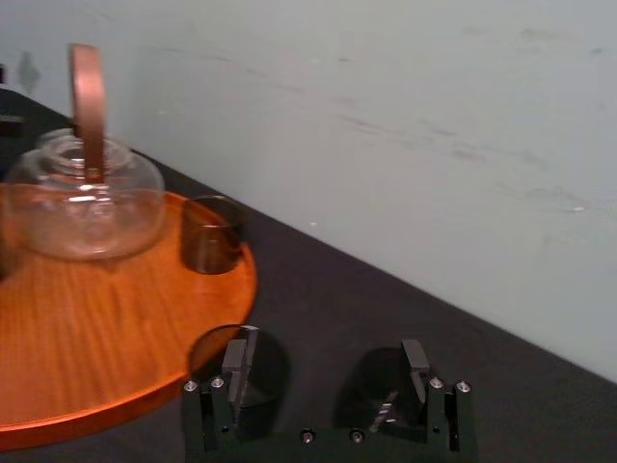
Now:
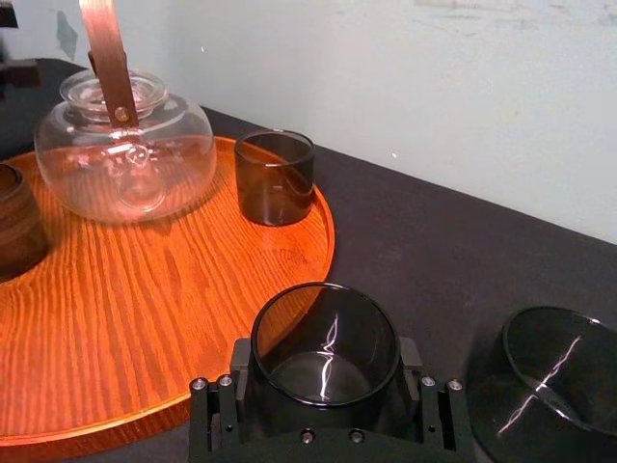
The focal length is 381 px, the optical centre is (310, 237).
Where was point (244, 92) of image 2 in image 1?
[194, 153]
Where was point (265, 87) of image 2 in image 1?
[213, 153]
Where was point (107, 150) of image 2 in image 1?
[72, 198]
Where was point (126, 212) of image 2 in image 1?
[79, 251]
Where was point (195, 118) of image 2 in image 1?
[152, 177]
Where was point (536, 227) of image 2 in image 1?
[413, 292]
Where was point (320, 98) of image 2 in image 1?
[258, 170]
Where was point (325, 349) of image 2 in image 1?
hidden
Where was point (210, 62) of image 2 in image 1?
[167, 124]
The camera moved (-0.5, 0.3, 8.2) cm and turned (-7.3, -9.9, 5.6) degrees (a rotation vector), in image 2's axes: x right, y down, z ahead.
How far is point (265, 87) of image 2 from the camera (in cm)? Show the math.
Match in image 1: (213, 153)
Lens distortion: small
With the camera's turn undone = (213, 153) rotated by (7.3, 9.9, -5.6) degrees = (269, 111)
Disparity in y = 111 - 87 = 24 px
Pixels from centre = 111 - 237 = -126 px
Depth = (focal length * move down - pixels from centre * move ahead) / disparity = (381 * 0.3 - (-126) * 8.2) / 24 = (114.3 - (-1033.2)) / 24 = 1147.5 / 24 = 47.8 cm
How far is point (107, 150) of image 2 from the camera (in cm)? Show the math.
Match in image 1: (72, 198)
Lens distortion: small
With the camera's turn undone = (72, 198) rotated by (7.3, 9.9, -5.6) degrees = (148, 173)
Disparity in x = 148 - 107 = 41 px
Pixels from centre = 148 - 310 = -162 px
Depth = (focal length * move right - pixels from centre * move ahead) / disparity = (381 * (-0.5) - (-162) * 8.2) / 41 = (-190.5 - (-1328.4)) / 41 = 1137.9 / 41 = 27.8 cm
